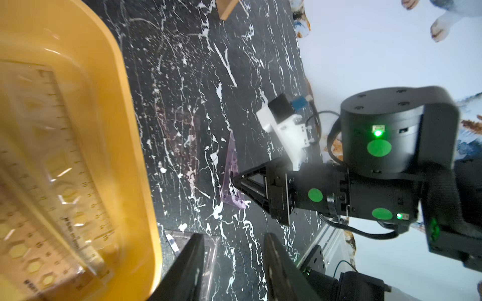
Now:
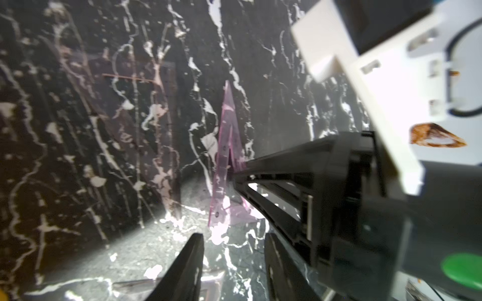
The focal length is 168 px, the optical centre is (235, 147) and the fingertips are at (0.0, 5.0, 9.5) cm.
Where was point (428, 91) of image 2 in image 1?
[302, 135]
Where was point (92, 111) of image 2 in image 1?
[164, 135]
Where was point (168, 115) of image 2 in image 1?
[195, 141]
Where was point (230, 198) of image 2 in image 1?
[224, 191]
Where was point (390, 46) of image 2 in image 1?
[288, 120]
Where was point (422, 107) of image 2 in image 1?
[301, 141]
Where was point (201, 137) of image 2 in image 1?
[210, 154]
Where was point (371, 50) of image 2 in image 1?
[282, 122]
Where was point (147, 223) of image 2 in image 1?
[182, 197]
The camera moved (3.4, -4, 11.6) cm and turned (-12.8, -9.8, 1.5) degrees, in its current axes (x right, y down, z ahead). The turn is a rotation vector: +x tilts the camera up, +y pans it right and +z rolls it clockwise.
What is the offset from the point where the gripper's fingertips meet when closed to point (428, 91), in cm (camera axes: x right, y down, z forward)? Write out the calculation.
Same point in image 1: (302, 135)
Lens distortion: small
With the camera's turn undone = (302, 135) rotated by (12.8, 9.8, -1.5) degrees = (341, 90)
Disparity in x = 341 - 428 = -87 px
Pixels from centre = 341 - 235 = 106 px
Depth = (focal length × move right - pixels from centre × move ahead) / disparity = (168 × 3.4 - 106 × 11.6) / (-87) = (571.2 - 1229.6) / (-87) = -658.4 / (-87) = 7.6 cm
Right of the camera ≈ 8.7 cm
Down from the camera ≈ -2.3 cm
Offset = (right, down, depth) - fingertips = (8.7, -2.3, 7.6) - (0.0, 5.0, 9.5) = (8.7, -7.3, -1.9) cm
Would closing now pinch that exact spot? no
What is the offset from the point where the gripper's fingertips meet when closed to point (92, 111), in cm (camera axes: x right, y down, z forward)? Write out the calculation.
Same point in image 1: (164, 135)
Lens distortion: small
With the camera's turn undone = (164, 135) rotated by (12.8, 9.8, -1.5) degrees = (193, 99)
Disparity in x = 193 - 92 = 101 px
Pixels from centre = 193 - 235 = -42 px
Depth = (focal length × move right - pixels from centre × move ahead) / disparity = (168 × 3.4 - (-42) × 11.6) / 101 = (571.2 - (-487.2)) / 101 = 1058.4 / 101 = 10.5 cm
Right of the camera ≈ -8.9 cm
Down from the camera ≈ -2.1 cm
Offset = (right, down, depth) - fingertips = (-8.9, -2.1, 10.5) - (0.0, 5.0, 9.5) = (-8.9, -7.1, 1.0) cm
Would closing now pinch that exact spot? no
